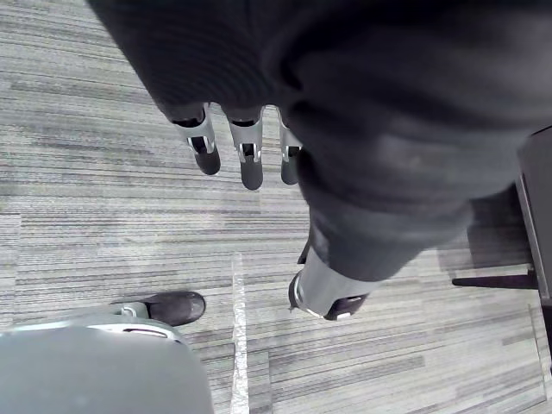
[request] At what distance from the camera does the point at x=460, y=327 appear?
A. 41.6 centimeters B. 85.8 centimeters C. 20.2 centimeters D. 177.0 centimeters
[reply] B
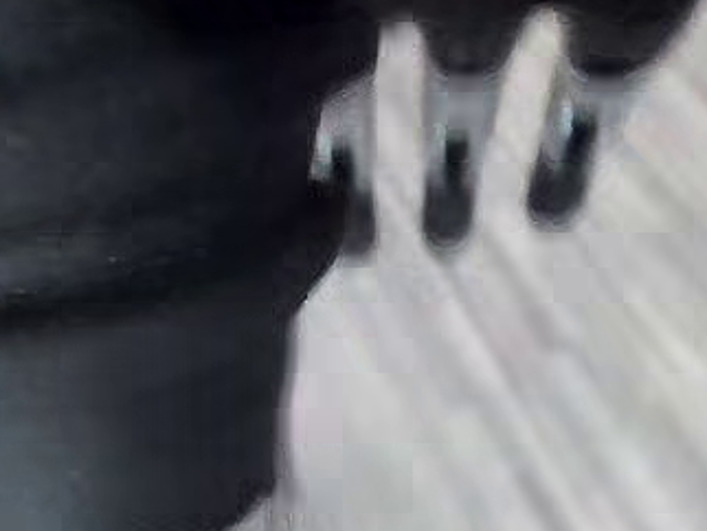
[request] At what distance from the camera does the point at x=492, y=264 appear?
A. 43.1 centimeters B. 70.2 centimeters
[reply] B
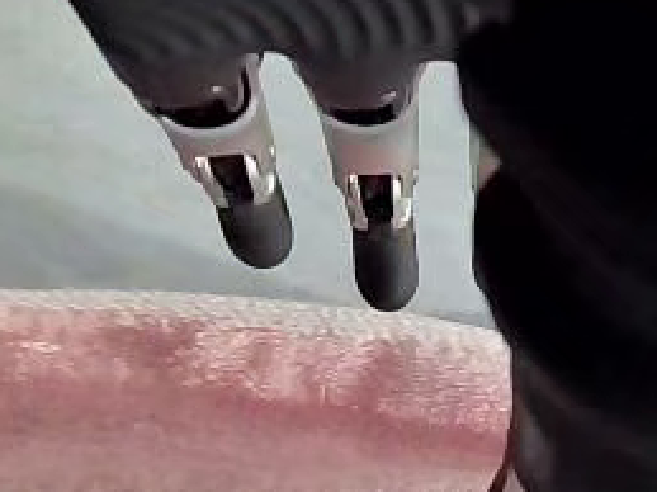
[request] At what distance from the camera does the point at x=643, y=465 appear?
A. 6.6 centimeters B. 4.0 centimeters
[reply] A
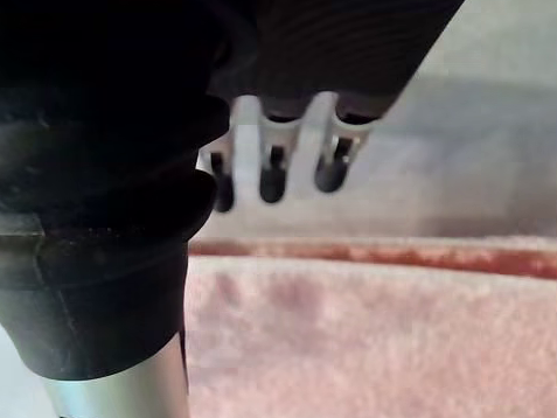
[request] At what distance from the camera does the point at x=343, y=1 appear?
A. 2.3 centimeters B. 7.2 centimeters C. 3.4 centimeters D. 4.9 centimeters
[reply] B
